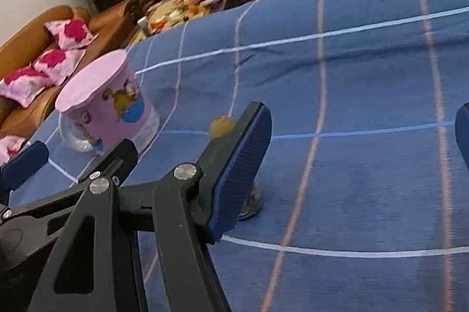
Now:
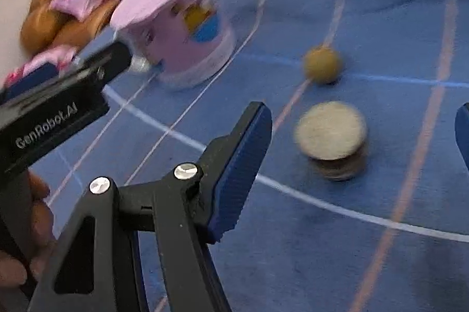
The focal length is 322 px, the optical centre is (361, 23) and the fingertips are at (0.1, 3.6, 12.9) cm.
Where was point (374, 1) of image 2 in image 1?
[262, 74]
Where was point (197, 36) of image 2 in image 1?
[125, 117]
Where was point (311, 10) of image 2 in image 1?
[216, 87]
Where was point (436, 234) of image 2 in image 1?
[318, 253]
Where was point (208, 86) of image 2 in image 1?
[140, 159]
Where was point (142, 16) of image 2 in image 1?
[80, 101]
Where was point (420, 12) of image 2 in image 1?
[299, 78]
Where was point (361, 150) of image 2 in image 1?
[258, 194]
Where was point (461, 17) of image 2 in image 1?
[332, 78]
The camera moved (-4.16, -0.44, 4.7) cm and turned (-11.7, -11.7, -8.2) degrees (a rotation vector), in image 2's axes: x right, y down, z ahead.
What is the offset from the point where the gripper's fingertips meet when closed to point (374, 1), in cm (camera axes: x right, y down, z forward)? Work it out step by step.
Same point in image 1: (262, 74)
Lens distortion: too large to triangulate
Depth by eye ≈ 24.6 cm
Right of the camera = (x - centre x) × depth / focal length = (374 - 361) × 24.6 / 322 = 1.0 cm
Down from the camera = (y - centre y) × depth / focal length = (1 - 23) × 24.6 / 322 = -1.7 cm
From the fingertips = (right, down, depth) - fingertips = (1.0, -1.7, 24.6) - (0.1, 3.6, 12.9) = (0.9, -5.3, 11.7) cm
Between the fingers? no
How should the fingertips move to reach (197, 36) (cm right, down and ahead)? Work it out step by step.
Same point in image 1: (125, 117)
Lens distortion: too large to triangulate
Depth by eye ≈ 23.3 cm
Right of the camera ≈ -13.1 cm
Down from the camera ≈ 1.0 cm
From the fingertips = (right, down, depth) - fingertips = (-13.1, 1.0, 23.3) - (0.1, 3.6, 12.9) = (-13.2, -2.6, 10.4) cm
Between the fingers? no
